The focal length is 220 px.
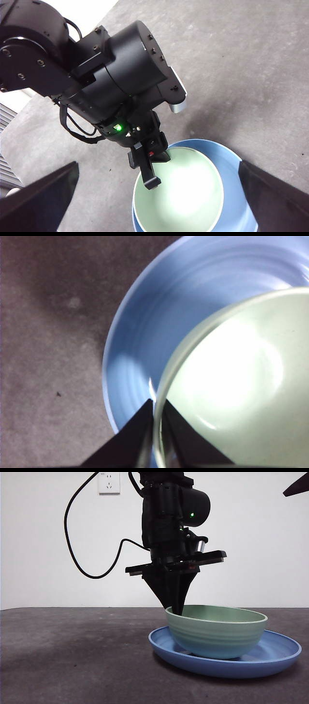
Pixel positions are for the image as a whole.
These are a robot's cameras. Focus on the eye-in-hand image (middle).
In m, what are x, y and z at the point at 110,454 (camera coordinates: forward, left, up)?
(0.072, 0.016, -0.033)

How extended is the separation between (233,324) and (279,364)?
0.164 ft

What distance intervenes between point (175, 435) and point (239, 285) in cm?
11.3

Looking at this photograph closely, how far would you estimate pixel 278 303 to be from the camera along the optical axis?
0.12 meters

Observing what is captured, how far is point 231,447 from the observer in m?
0.16

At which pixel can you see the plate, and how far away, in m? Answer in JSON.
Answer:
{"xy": [159, 318], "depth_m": 0.152}

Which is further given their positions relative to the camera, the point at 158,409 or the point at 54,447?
the point at 54,447

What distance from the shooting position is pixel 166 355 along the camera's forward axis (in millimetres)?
161

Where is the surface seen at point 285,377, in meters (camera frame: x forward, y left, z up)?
(0.163, -0.094, -0.018)

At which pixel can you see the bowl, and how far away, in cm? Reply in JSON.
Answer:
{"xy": [231, 381], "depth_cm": 16.6}

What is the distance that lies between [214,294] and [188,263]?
2.9cm

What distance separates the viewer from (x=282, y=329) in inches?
5.69

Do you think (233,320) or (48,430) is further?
(48,430)

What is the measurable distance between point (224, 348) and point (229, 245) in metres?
0.07

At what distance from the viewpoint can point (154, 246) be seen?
14.2 cm

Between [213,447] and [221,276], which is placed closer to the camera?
[213,447]

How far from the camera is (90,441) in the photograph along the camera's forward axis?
17.8 centimetres

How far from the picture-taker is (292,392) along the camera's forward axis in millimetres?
162

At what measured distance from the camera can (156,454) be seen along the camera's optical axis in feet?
0.35
